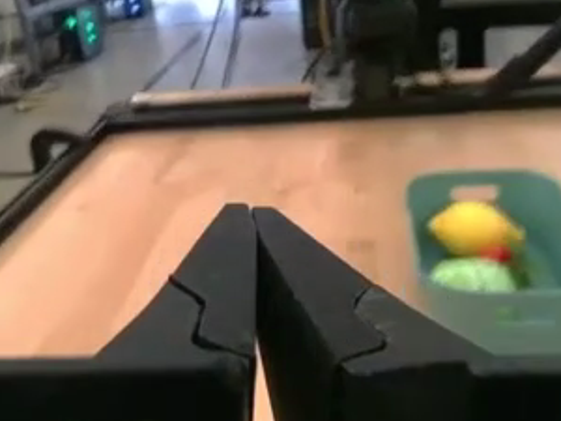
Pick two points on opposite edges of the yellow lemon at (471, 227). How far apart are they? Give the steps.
Real size ≈ 5.0 cm
Endpoints: (434, 236), (507, 219)
Size in the image = √((507 - 434)² + (236 - 219)²) = 75 px
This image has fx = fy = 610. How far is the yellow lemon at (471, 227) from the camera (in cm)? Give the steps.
Distance from the camera = focal length · real size / size in the image = 610 · 5.0 / 75 = 40.7 cm
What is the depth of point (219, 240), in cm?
9.1
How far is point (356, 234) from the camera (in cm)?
51.3
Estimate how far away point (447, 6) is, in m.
1.055
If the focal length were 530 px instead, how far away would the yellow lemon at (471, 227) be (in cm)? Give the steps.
Distance from the camera = focal length · real size / size in the image = 530 · 5.0 / 75 = 35.3 cm
